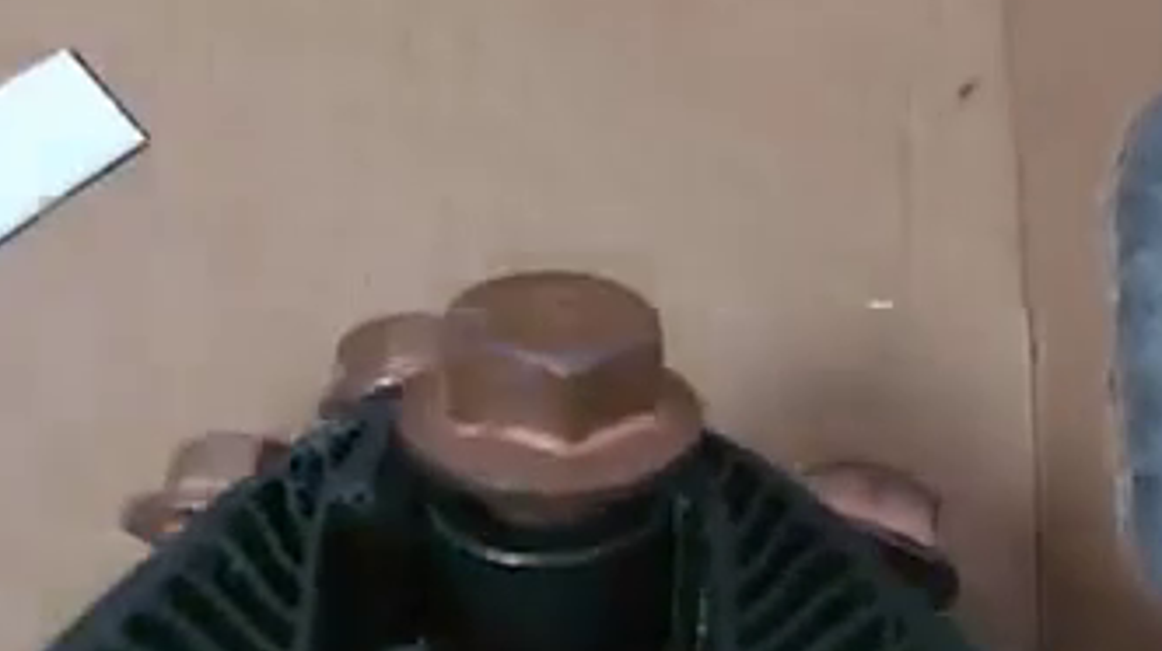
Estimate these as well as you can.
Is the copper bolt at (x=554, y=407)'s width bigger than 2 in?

no

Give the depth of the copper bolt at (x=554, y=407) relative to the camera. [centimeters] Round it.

11 cm

